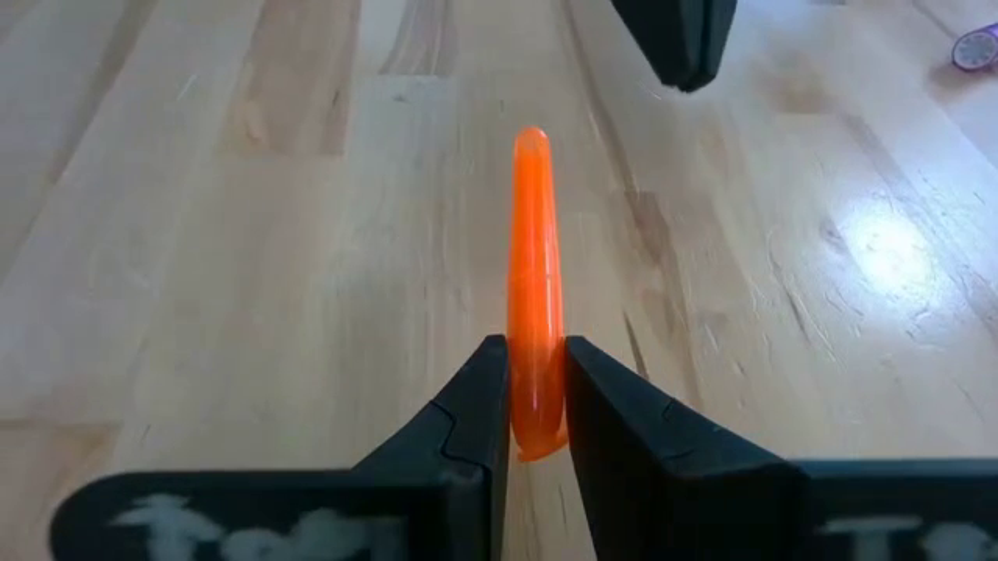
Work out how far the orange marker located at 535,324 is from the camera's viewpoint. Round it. 0.11 m
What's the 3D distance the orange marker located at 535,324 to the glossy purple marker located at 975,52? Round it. 0.29 m
